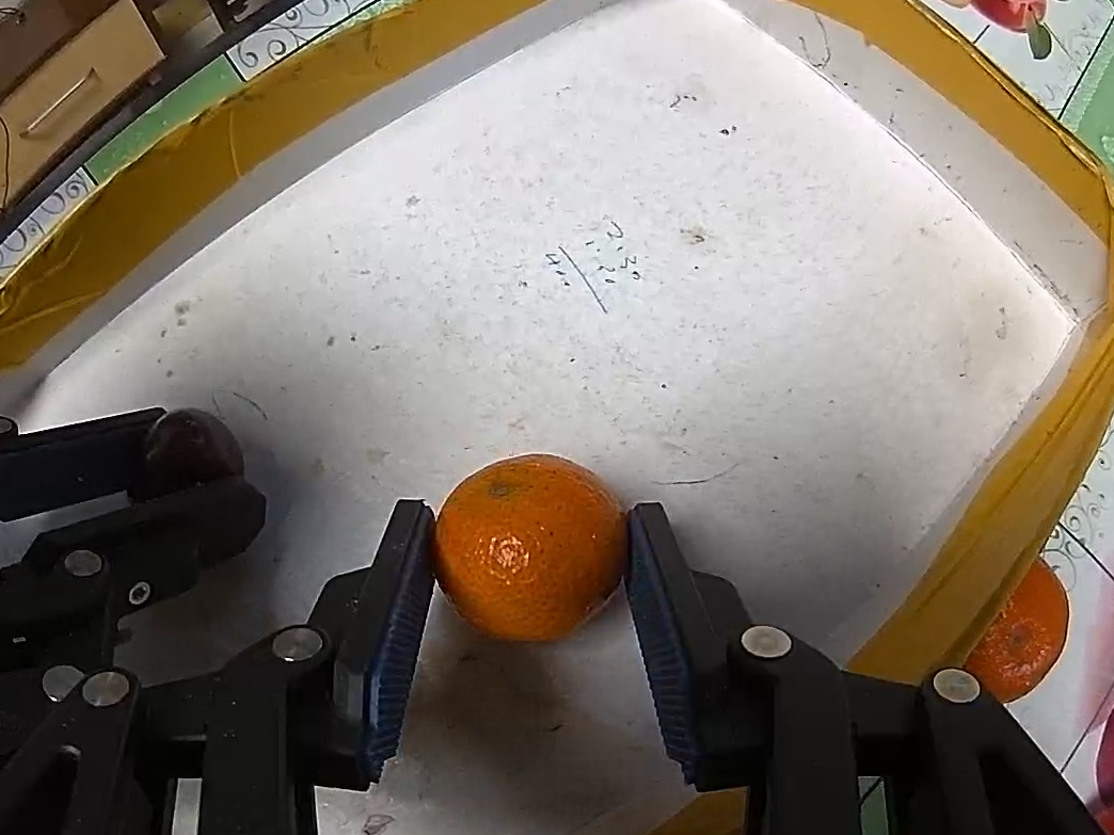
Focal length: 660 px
Prompt: Moving a pointer rightward across the image, is the mandarin located at [534, 532] reached after the dark cherry-coloured plum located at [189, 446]?
(1) yes
(2) no
Response: (1)

Prompt: If the robot shifts sideways to the camera's right, does it go toward or away from the dark cherry-coloured plum?
(1) away from
(2) toward
Response: (1)

